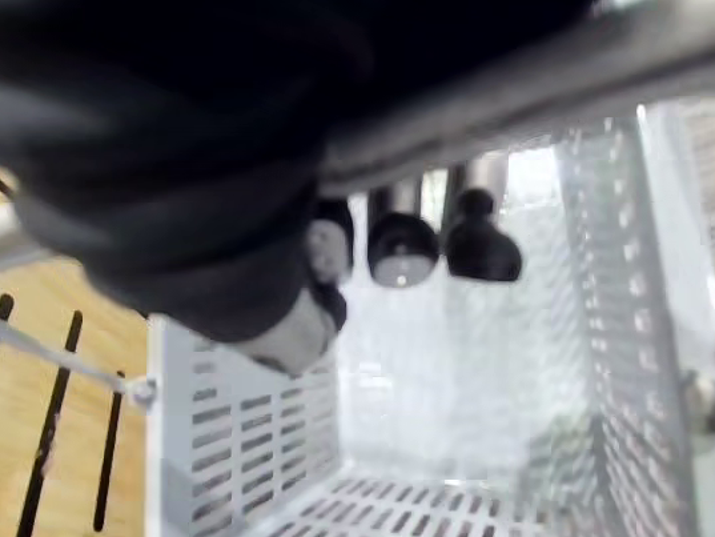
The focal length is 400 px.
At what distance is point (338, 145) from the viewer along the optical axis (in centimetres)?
6.4

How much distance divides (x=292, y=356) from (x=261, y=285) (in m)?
0.029

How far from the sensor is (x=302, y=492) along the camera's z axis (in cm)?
30.1

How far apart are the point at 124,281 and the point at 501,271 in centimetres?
8.7

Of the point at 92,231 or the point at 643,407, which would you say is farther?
the point at 643,407

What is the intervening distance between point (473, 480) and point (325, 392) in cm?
13.4

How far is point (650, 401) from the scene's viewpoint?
155 mm

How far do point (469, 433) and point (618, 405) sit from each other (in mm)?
121

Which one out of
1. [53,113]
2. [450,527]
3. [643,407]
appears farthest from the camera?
[450,527]

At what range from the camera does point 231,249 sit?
6.0 centimetres

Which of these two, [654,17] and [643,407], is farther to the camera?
[643,407]

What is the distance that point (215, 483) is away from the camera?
23.3 cm

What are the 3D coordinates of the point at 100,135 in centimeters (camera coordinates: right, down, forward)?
(-2.9, -1.5, 4.4)

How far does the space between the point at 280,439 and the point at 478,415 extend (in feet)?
0.506

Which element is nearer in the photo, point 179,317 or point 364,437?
point 179,317

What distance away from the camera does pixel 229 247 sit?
0.195 ft

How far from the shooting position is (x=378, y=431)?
344 mm

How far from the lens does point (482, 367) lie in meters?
0.320

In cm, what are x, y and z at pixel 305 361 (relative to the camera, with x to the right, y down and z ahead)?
(-1.3, 2.2, 9.5)

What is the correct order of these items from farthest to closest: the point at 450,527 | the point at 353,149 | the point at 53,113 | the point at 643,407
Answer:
the point at 450,527, the point at 643,407, the point at 353,149, the point at 53,113

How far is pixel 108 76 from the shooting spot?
0.042 m

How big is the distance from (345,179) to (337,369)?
1.033 feet

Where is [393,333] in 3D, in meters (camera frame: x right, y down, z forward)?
(0.030, 0.056, 0.348)
